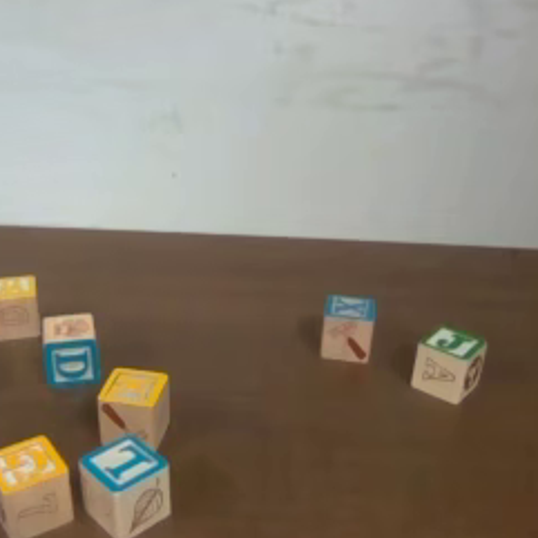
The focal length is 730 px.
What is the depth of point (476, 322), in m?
0.507
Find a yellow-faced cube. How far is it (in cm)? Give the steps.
Pixel: (30, 490)
Opposite edges: (15, 444), (44, 531)
Span in pixels = √((44 - 15)² + (531 - 444)²) = 92 px
Actual span ≈ 4.1 cm
Depth = focal length · actual span / span in pixels = 730 · 4.1 / 92 = 32.5 cm
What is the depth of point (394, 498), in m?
0.354
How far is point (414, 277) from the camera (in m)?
0.568
